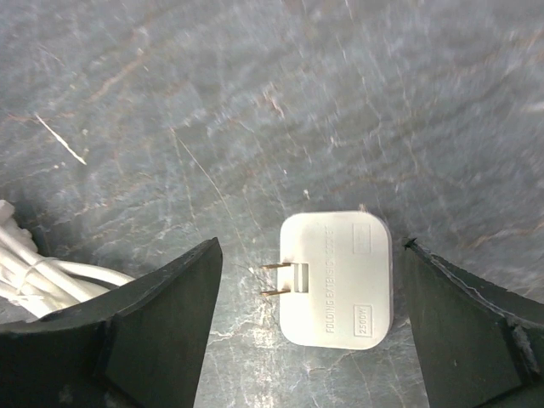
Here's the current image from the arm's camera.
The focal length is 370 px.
(1) You're trying to reach the white adapter seen at (x=334, y=291). Move left or right?
Solution: right
